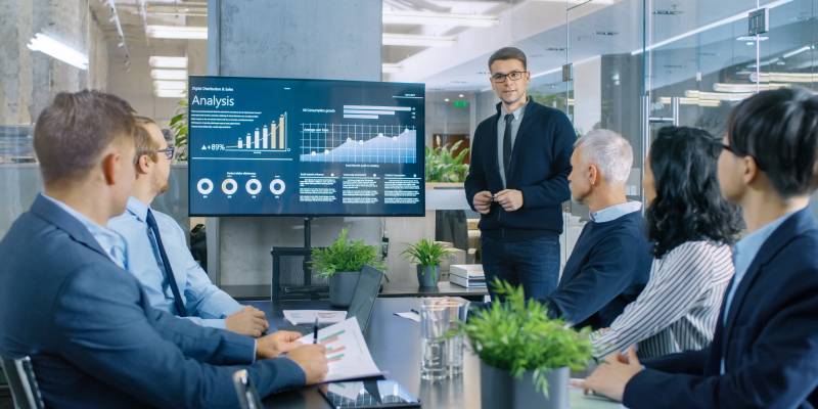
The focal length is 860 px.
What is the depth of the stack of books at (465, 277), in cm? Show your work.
Endpoints: (448, 277), (484, 276)
Physical size: about 17.2 cm
Size in pixels = sqrt((484 - 448)^2 + (277 - 276)^2) = 36 px
Distance from the camera = focal length * physical size / size in pixels = 860 * 17.2 / 36 = 410.9 cm
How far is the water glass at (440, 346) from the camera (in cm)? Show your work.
Endpoints: (443, 296), (443, 380)
Physical size: about 18.6 cm
Size in pixels = 380 - 296 = 84 px
Distance from the camera = focal length * physical size / size in pixels = 860 * 18.6 / 84 = 190.4 cm
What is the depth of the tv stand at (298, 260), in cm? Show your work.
Endpoints: (305, 217), (304, 300)
Physical size: about 33.1 cm
Size in pixels = sqrt((305 - 304)^2 + (300 - 217)^2) = 83 px
Distance from the camera = focal length * physical size / size in pixels = 860 * 33.1 / 83 = 343.0 cm
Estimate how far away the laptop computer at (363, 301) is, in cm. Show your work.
Endpoints: (382, 270), (362, 332)
Physical size: about 19.9 cm
Size in pixels = sqrt((382 - 362)^2 + (332 - 270)^2) = 65 px
Distance from the camera = focal length * physical size / size in pixels = 860 * 19.9 / 65 = 263.3 cm
